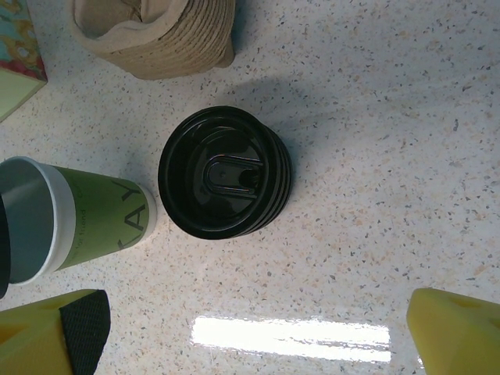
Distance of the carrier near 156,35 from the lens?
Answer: Approx. 7.0 inches
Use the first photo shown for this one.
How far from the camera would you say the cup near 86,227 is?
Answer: Approx. 8.4 inches
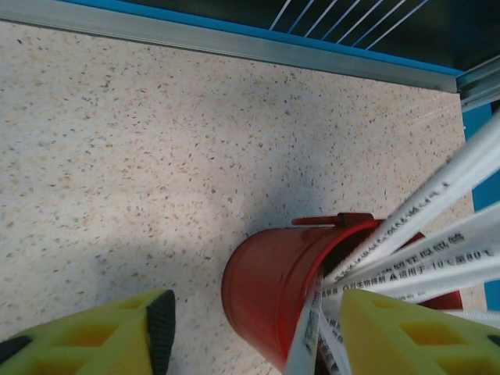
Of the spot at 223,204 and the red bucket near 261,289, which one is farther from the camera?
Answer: The spot at 223,204
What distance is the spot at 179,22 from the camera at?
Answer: Approx. 10.0 inches
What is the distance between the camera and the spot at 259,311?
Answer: Approx. 6.4 inches
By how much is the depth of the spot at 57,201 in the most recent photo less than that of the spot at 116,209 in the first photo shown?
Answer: 1.9 inches
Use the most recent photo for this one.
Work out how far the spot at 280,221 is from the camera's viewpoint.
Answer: Approx. 9.8 inches
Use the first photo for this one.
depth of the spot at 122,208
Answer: Approx. 9.9 inches
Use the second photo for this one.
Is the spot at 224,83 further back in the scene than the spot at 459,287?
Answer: Yes
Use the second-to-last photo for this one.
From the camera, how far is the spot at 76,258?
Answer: Approx. 8.6 inches
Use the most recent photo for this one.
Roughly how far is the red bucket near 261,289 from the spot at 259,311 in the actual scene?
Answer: Approx. 0.4 inches
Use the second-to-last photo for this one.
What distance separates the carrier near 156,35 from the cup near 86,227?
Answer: Approx. 5.4 inches
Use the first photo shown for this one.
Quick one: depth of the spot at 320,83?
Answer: Approx. 9.2 inches
